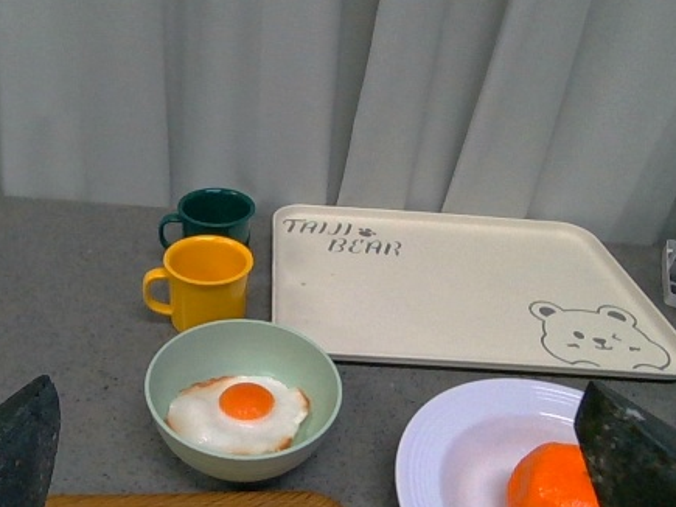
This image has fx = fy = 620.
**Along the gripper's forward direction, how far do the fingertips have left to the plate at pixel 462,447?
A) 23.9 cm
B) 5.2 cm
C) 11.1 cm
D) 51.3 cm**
A

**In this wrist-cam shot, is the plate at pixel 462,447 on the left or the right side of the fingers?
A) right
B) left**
A

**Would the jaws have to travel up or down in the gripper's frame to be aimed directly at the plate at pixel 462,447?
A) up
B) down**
B

